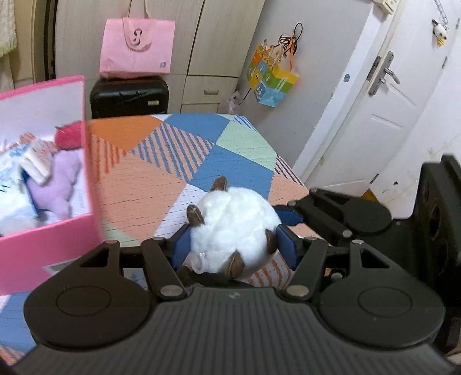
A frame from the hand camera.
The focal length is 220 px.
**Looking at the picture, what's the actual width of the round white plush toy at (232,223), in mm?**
59 millimeters

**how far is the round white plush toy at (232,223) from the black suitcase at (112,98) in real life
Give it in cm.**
83.8 centimeters

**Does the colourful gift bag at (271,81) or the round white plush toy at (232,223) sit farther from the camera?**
the colourful gift bag

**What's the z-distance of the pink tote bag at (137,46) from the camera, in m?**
0.709 meters

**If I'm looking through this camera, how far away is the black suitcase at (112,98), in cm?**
72.8 centimeters

